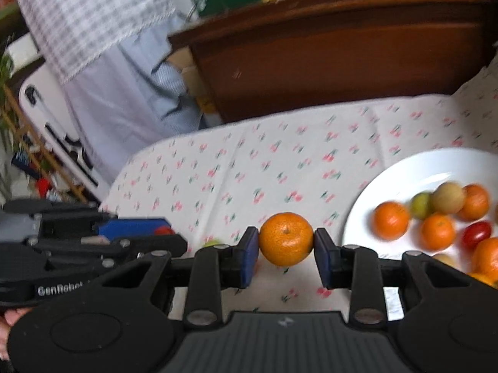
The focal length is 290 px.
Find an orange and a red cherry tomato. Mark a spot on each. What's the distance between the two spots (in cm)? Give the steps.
Orange: pixel (285, 237), depth ≈ 13.5 cm
Red cherry tomato: pixel (480, 230), depth ≈ 17.9 cm
Difference in the image plane ≈ 15.3 cm
Depth difference = 17.9 - 13.5 = 4.4 cm
Straight-line distance = √(difference in the image plane² + depth difference²) = √(15.3² + 4.4²) = 15.9 cm
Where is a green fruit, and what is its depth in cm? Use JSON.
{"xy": [421, 209], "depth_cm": 21.3}
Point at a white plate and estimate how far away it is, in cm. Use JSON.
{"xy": [419, 173], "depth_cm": 25.4}
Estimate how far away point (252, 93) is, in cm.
44.0
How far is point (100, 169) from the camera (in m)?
0.729
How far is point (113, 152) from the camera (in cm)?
64.6
